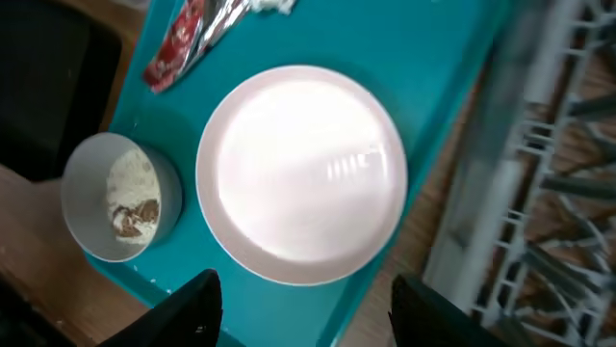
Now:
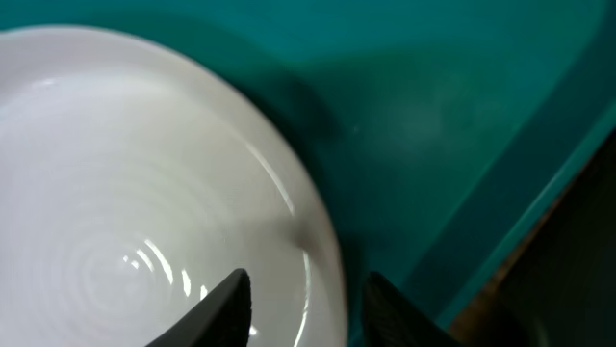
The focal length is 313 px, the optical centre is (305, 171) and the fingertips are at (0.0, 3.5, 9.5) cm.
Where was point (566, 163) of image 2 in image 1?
[468, 75]
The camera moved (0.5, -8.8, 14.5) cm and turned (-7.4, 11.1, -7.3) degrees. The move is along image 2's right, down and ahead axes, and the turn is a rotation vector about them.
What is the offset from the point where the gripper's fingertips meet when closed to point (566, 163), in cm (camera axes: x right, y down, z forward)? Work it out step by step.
Match in image 1: (468, 75)
Lens distortion: small
Corrected for the turn = (468, 75) rotated by (7.4, -11.1, 7.3) degrees = (415, 56)
Shift in x = 415 - 566 = -151 px
Pixels from centre = 415 - 305 = 110 px
Depth = (focal length * move right - pixels from centre * move ahead) / shift = (313 * 0.5 - 110 * 14.5) / (-151) = (156.5 - 1595) / (-151) = -1438.5 / (-151) = 9.5 cm
Right of the camera ~ 8.1 cm
Down from the camera ~ -0.3 cm
From the fingertips = (right, down, depth) - fingertips = (8.1, -0.3, 9.5) - (0.0, 3.5, 9.5) = (8.1, -3.8, 0.0) cm
Would the fingertips close on that exact spot? no
